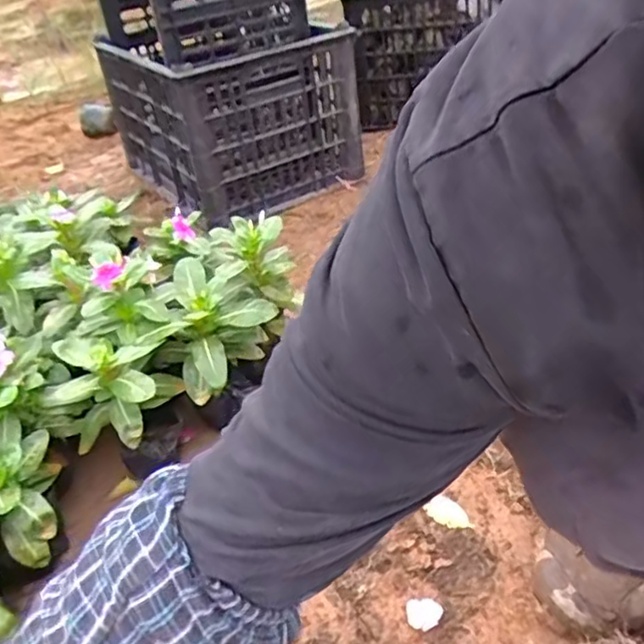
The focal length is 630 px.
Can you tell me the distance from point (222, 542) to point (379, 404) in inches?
4.16

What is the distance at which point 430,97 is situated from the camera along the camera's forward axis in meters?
0.209

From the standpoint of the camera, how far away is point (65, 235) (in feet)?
2.584

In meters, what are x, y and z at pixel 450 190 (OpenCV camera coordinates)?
(0.038, -0.039, 0.187)

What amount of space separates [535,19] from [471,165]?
4.8cm

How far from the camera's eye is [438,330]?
0.628 ft

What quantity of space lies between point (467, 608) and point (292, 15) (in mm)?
1029

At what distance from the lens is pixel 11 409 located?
60.3 cm

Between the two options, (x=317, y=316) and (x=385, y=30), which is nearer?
(x=317, y=316)

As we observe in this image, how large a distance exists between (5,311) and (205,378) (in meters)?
0.278

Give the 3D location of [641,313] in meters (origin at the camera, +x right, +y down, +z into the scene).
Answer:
(0.085, -0.002, 0.168)

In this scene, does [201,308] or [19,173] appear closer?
[201,308]

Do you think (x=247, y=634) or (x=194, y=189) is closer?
(x=247, y=634)

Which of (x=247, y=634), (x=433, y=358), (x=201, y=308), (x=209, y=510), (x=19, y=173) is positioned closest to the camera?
(x=433, y=358)

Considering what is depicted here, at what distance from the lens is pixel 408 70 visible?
133.6 cm

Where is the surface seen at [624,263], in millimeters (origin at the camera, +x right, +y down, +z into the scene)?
(80, -15, 167)

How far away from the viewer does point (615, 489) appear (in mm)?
235

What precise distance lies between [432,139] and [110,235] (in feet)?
2.468

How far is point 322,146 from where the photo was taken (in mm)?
1172

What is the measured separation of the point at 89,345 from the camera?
632mm

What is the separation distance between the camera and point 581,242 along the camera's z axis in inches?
6.65

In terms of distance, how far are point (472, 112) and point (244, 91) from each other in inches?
36.61

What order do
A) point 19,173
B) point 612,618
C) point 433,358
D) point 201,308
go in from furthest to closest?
point 19,173 → point 201,308 → point 612,618 → point 433,358
